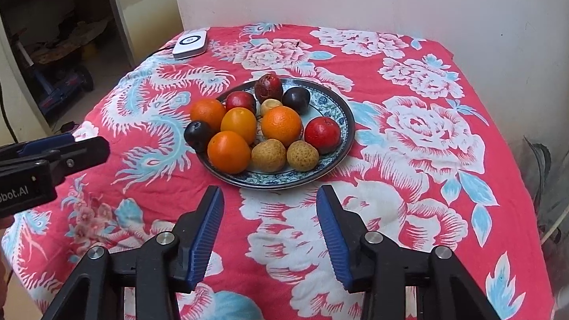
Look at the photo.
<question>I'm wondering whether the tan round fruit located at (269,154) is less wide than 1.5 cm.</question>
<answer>no</answer>
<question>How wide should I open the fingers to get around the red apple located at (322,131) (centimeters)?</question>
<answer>2.9 cm</answer>
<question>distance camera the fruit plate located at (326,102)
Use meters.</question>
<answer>0.245 m</answer>
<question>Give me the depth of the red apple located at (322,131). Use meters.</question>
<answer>0.183 m</answer>
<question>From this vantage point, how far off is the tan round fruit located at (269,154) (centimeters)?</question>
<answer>18.0 cm</answer>
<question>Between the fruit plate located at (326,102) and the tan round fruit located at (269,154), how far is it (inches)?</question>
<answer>3.9 in</answer>
